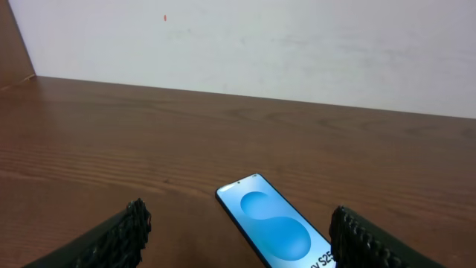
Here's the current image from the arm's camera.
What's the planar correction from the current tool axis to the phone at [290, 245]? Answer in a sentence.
In the gripper's frame, pointing the fingers straight at the phone at [290, 245] calls for a shift of 0.055 meters right and 0.149 meters down.
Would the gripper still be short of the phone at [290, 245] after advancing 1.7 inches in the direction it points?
Yes
